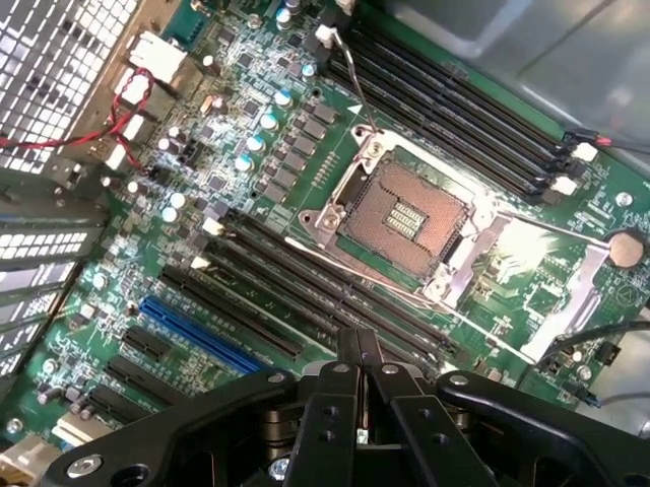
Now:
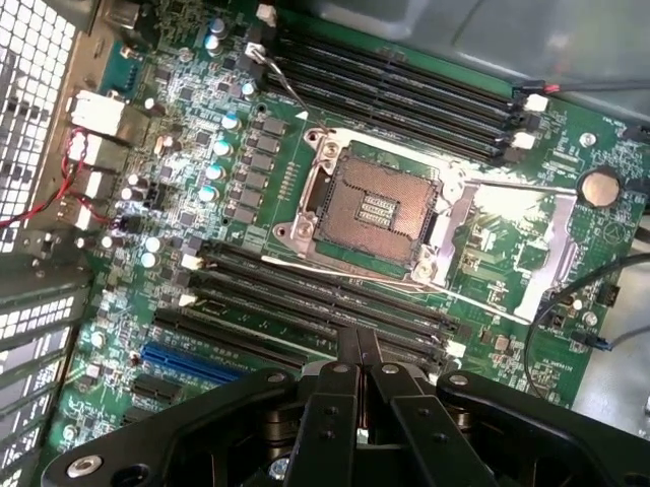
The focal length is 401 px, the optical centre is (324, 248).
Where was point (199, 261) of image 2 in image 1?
[220, 228]
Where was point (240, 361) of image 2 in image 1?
[235, 335]
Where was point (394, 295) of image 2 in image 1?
[401, 306]
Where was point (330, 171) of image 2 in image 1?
[369, 171]
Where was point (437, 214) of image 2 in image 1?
[462, 237]
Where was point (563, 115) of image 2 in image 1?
[606, 169]
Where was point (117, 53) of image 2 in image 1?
[187, 3]
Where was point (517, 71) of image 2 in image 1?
[573, 117]
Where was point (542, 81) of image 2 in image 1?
[596, 132]
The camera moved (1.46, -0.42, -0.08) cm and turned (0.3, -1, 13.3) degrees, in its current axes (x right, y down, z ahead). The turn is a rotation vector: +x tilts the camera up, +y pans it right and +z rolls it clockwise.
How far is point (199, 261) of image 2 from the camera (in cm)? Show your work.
Same point in image 1: (220, 228)
Lens distortion: small
With the camera's turn undone = (220, 228) rotated by (-0.3, 1, -13.3) degrees = (226, 254)
Parallax in x = 226 - 199 = 27 px
Pixels from centre = 226 - 324 = -98 px
Depth = (focal length * move right - pixels from centre * move ahead) / parallax = (401 * 1.46 - (-98) * (-0.08)) / 27 = (585.46 - 7.84) / 27 = 577.62 / 27 = 21.4 cm
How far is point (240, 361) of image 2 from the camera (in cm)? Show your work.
Same point in image 1: (235, 335)
Lens distortion: small
With the camera's turn undone = (235, 335) rotated by (-0.3, 1, -13.3) degrees = (265, 354)
Parallax in x = 265 - 240 = 25 px
Pixels from centre = 265 - 324 = -59 px
Depth = (focal length * move right - pixels from centre * move ahead) / parallax = (401 * 1.46 - (-59) * (-0.08)) / 25 = (585.46 - 4.72) / 25 = 580.74 / 25 = 23.2 cm
